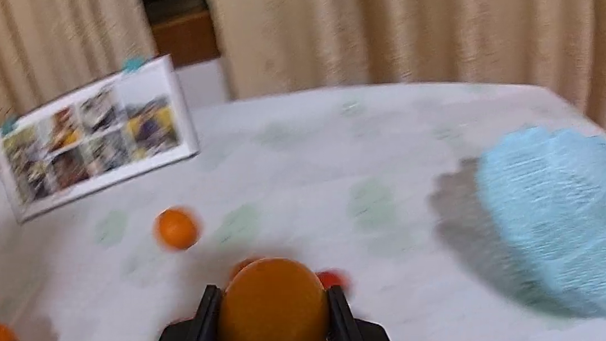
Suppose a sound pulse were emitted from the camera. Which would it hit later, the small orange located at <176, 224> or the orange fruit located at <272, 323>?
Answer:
the small orange
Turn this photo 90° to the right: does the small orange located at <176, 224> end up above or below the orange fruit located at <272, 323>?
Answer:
above
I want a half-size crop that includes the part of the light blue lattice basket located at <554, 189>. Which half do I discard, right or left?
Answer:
left
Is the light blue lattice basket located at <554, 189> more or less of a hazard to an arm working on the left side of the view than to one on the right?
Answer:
less
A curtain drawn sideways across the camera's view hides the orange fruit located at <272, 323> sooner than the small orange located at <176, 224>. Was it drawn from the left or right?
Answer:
right
